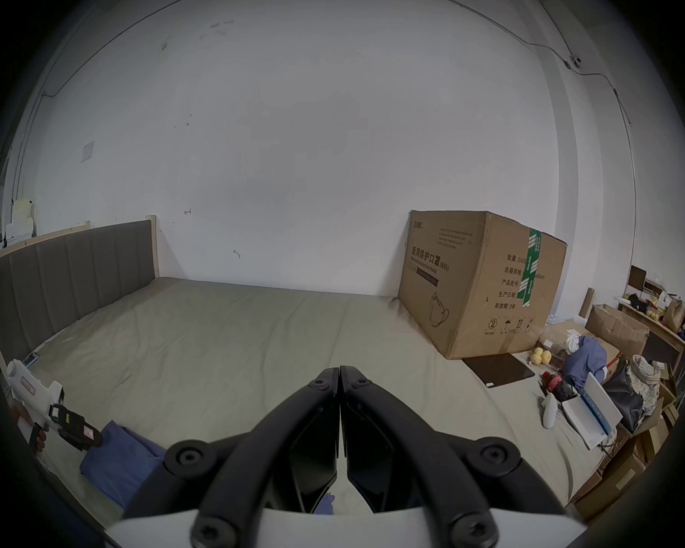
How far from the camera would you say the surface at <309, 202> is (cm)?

102.6 centimeters

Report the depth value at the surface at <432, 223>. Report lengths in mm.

844 millimeters

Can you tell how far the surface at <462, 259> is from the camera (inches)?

24.3 inches

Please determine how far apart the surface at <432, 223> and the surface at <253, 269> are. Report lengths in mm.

918 millimeters

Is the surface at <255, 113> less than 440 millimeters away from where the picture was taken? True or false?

false

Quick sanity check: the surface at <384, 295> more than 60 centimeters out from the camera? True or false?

true

